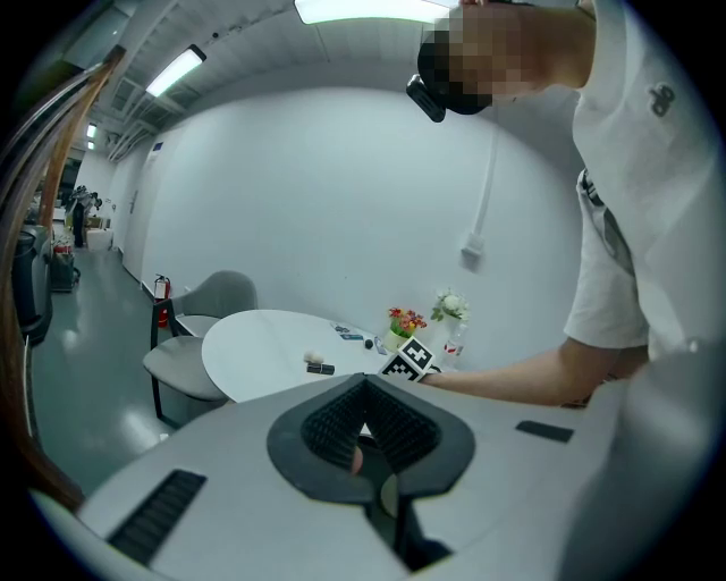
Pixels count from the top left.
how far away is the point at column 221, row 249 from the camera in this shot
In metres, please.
Roughly 0.934 metres from the viewpoint.
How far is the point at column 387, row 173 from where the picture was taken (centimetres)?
Maybe 76.1 centimetres.
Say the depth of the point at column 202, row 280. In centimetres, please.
Its depth is about 98.3 centimetres.
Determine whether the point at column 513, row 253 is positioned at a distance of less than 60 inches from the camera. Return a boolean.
true
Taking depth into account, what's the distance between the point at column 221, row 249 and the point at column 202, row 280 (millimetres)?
Around 315 millimetres, point to point.
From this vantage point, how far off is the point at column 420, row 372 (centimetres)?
I'd say 27.0 centimetres.
